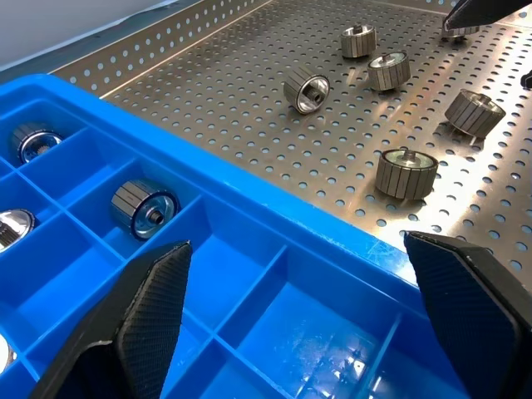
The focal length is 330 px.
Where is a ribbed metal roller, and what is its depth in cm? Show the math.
Pixel: (388, 71)
Edges: (368, 74), (409, 67)
Span in the image = sqrt((409 - 368)^2 + (74 - 67)^2) = 42 px
Real span ≈ 3.9 cm
Distance = focal length * real span / span in the image = 330 * 3.9 / 42 = 30.6 cm
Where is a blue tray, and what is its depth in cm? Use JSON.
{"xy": [303, 307], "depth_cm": 18.3}
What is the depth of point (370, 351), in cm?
16.7
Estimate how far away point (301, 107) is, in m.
0.308
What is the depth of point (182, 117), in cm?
32.0
